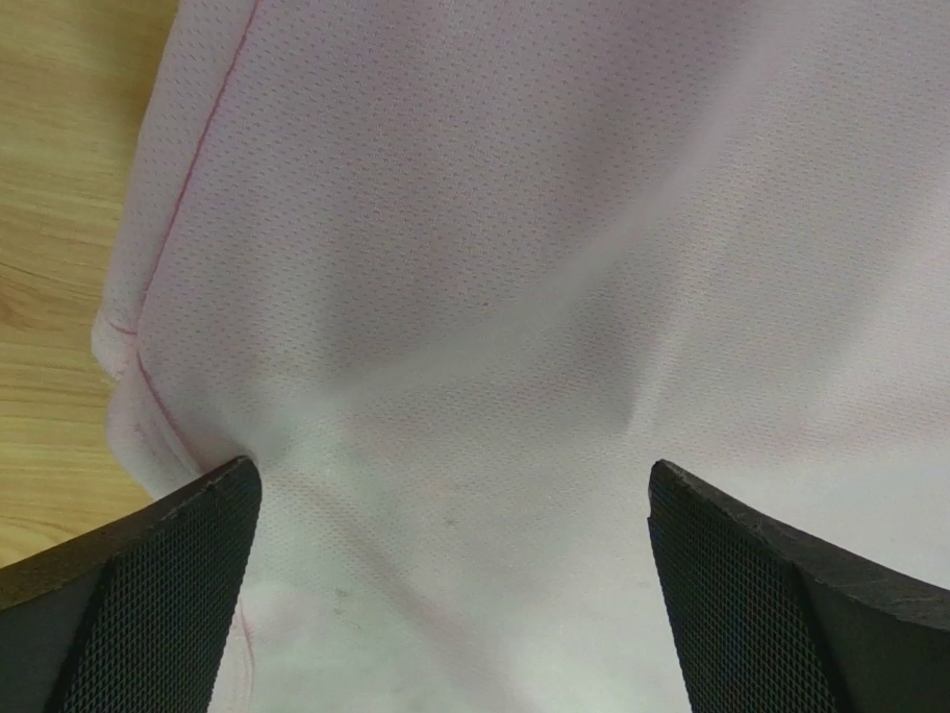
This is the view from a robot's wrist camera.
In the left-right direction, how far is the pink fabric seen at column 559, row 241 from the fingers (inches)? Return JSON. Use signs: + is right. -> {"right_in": 0.8}
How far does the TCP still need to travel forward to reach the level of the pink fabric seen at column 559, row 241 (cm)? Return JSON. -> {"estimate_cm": 2.3}
